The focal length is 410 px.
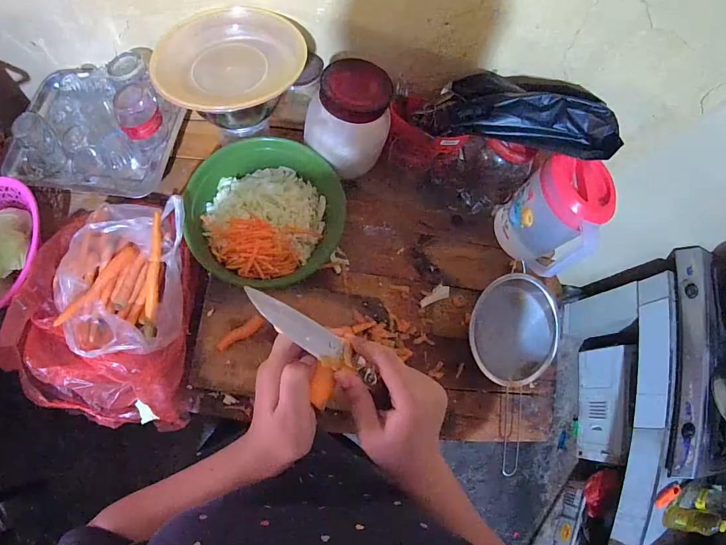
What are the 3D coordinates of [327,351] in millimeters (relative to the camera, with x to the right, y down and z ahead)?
(-27, 60, 308)

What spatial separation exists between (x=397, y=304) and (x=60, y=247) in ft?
1.862

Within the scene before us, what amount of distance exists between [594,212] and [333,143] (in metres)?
0.399

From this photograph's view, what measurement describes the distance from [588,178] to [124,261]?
0.702 m

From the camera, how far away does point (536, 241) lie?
609mm

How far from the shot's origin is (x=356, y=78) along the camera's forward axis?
0.523 meters

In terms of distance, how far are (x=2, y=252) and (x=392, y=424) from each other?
619 mm

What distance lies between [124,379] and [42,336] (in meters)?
0.183

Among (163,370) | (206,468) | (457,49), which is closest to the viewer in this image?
(206,468)

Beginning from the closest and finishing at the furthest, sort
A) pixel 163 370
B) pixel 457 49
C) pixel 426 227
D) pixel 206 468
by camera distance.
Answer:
pixel 206 468 → pixel 163 370 → pixel 457 49 → pixel 426 227

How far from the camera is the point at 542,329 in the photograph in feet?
2.122

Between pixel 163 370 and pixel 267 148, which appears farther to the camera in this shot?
pixel 267 148

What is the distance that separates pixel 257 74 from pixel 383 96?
18.2 centimetres

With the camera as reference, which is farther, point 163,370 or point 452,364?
point 452,364

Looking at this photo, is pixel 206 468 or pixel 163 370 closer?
pixel 206 468

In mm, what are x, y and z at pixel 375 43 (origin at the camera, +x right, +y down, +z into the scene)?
(31, -375, 595)

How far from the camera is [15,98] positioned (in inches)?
29.56

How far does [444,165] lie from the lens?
28.79 inches

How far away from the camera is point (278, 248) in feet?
1.940

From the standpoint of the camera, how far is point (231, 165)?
598mm

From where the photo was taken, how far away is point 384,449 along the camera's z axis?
307 mm

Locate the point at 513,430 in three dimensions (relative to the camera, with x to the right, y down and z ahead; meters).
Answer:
(0.274, 0.270, 0.647)

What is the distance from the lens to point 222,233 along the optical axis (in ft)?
1.932
